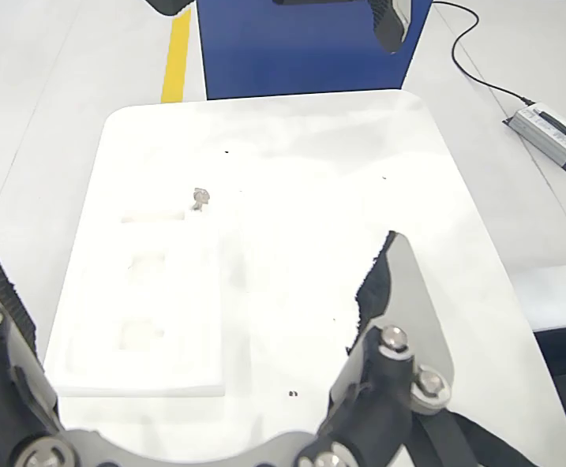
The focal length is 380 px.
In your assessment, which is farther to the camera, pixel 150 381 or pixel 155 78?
pixel 155 78

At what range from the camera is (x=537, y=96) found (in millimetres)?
1740

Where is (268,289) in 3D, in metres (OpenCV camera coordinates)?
(-0.019, 0.074, 0.515)

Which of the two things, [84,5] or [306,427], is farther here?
[84,5]

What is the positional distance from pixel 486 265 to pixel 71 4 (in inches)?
102.00

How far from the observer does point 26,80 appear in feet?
5.352

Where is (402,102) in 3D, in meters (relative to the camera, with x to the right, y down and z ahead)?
(0.214, -0.240, 0.739)

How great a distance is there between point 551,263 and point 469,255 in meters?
0.914

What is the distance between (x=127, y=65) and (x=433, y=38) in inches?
58.69

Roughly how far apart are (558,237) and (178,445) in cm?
137.1

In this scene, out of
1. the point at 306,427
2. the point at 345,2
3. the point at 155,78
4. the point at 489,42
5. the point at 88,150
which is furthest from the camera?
the point at 489,42

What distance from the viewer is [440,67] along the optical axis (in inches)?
71.61

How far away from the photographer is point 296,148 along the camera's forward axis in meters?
0.661

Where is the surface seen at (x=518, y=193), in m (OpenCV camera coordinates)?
(0.780, -0.136, 1.444)

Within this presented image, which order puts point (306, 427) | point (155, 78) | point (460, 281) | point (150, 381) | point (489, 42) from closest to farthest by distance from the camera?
point (150, 381) → point (306, 427) → point (460, 281) → point (155, 78) → point (489, 42)

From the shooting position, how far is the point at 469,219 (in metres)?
0.604

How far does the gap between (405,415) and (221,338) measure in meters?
0.414

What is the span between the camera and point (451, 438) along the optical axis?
0.269 ft

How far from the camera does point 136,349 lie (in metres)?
0.422

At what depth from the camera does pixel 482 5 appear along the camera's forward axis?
212.1 cm

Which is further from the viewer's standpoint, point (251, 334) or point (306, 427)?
point (251, 334)

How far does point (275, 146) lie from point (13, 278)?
1.008m

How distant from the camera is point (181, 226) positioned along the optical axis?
52.0 centimetres
